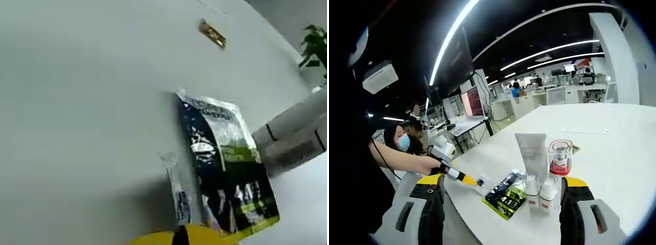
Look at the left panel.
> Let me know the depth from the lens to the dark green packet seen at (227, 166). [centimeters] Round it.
21 centimeters
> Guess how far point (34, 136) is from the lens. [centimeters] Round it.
13 centimeters
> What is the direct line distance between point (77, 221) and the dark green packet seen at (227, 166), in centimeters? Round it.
15 centimeters
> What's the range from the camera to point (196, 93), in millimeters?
256 millimeters
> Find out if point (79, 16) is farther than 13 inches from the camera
no
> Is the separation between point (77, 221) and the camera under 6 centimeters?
no
